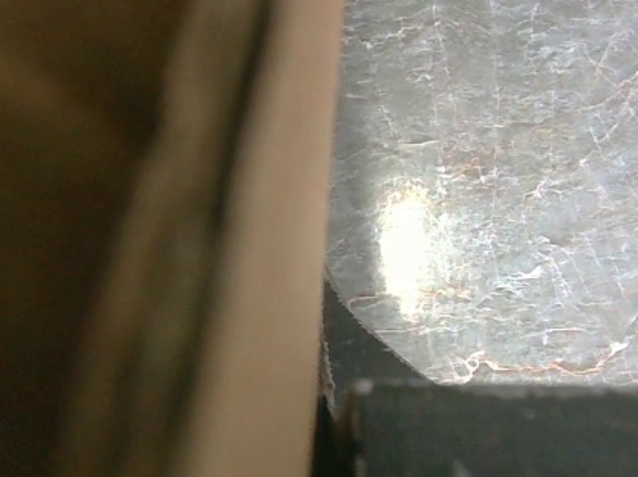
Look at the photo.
Relative to the camera, point (78, 61) sits at a depth of 7 inches.
The distance of point (576, 311) from point (216, 159) is about 5 inches.
The distance from the camera to point (84, 60) comes out to 7 inches.
The camera depth at point (574, 297) is 8 inches.
The segment joining point (591, 251) and point (84, 60) has a length of 7 inches.
The distance separating point (574, 297) and point (60, 31) is roughly 7 inches.
The distance between the lens and point (216, 159) is 7 inches.
